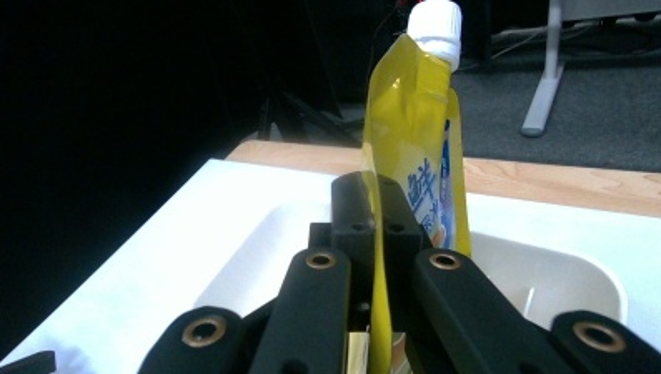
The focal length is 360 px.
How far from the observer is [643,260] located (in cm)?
27.6

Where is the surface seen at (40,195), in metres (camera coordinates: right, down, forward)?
(-0.643, 0.018, 0.788)

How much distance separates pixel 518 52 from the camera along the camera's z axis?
1.864 m

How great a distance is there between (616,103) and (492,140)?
46.9 centimetres

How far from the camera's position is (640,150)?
118.3 cm

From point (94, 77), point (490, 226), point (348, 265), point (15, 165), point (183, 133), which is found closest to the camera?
point (348, 265)

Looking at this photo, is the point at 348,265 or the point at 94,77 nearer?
the point at 348,265

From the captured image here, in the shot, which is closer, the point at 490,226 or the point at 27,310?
the point at 490,226

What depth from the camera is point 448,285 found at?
0.214 feet

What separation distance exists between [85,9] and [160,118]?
0.320m

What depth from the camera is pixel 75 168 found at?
0.853m

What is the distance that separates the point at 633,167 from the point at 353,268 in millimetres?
1428

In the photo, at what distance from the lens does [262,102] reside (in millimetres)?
1478

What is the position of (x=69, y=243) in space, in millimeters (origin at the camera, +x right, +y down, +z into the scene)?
(-617, 134, 840)

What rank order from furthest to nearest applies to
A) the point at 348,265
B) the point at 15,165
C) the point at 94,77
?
the point at 94,77
the point at 15,165
the point at 348,265

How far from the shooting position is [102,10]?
0.898 metres

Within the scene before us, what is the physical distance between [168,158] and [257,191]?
737 mm

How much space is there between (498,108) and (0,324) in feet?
5.761

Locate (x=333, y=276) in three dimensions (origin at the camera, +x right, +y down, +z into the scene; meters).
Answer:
(0.001, 0.017, 0.068)

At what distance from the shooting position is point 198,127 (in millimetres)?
1208

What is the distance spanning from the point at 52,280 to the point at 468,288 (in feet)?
3.322

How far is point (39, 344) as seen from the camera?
39.6 cm

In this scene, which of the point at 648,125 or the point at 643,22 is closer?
the point at 648,125
